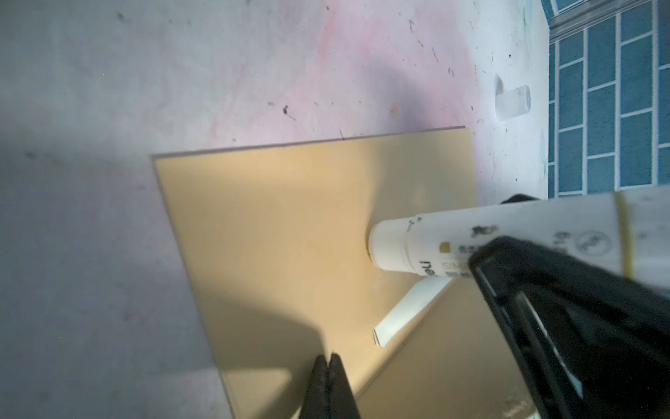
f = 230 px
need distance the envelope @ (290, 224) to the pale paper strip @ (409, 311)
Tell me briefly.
As the crow flies, the envelope @ (290, 224) to the pale paper strip @ (409, 311) is 94 mm.
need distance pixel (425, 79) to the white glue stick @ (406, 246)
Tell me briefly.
As the crow flies, pixel (425, 79) to the white glue stick @ (406, 246) is 116 mm.
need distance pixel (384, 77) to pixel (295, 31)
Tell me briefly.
As the crow flies, pixel (384, 77) to pixel (295, 31) is 56 mm.
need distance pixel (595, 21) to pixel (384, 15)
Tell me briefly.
As the crow flies, pixel (595, 21) to pixel (384, 15) is 634 mm.
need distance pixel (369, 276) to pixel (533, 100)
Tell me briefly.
As the crow flies, pixel (369, 276) to pixel (533, 100) is 451 mm.
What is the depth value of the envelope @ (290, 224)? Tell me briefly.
Along the camera's viewing axis, the envelope @ (290, 224) is 89 mm out.
